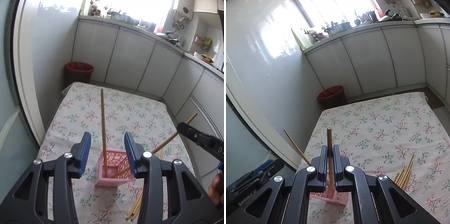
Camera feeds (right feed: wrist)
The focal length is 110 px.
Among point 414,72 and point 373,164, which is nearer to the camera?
point 373,164

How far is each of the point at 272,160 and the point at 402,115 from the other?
0.473 meters

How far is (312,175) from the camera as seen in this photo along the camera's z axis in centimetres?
7.0

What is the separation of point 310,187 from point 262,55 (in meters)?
0.729

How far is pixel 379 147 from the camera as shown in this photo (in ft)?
1.087

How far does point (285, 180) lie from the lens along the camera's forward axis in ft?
0.201

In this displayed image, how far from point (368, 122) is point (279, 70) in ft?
2.081

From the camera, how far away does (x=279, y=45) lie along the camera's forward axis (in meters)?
0.611

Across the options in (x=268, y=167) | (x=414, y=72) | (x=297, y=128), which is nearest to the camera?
(x=268, y=167)

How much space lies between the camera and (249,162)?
0.239 meters

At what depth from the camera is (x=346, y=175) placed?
7.4 centimetres

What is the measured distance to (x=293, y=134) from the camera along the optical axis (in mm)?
621

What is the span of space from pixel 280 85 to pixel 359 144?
22.68 inches

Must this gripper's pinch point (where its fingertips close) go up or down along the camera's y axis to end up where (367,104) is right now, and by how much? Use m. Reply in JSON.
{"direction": "up", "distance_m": 0.088}

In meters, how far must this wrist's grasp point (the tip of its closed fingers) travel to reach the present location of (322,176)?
0.054

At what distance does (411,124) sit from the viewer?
1.113 ft

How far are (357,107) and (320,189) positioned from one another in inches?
20.30

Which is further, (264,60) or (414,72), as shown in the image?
(414,72)

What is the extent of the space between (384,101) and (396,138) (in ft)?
0.765

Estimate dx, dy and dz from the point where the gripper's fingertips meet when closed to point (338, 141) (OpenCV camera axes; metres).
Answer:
(0.011, 0.073, 0.298)

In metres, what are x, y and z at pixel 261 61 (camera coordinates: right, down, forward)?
(-0.446, -0.315, 0.456)

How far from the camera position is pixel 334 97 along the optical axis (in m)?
0.882

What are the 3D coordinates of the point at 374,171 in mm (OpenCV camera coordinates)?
(113, 176, 271)

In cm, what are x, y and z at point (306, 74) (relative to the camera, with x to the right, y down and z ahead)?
(-28.7, -34.9, 90.8)

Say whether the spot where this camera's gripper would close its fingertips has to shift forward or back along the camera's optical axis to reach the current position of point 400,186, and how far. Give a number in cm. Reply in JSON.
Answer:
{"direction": "forward", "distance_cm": 6.9}

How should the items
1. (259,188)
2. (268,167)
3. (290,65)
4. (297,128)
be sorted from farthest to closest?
(290,65) → (297,128) → (268,167) → (259,188)

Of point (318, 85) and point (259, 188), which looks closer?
point (259, 188)
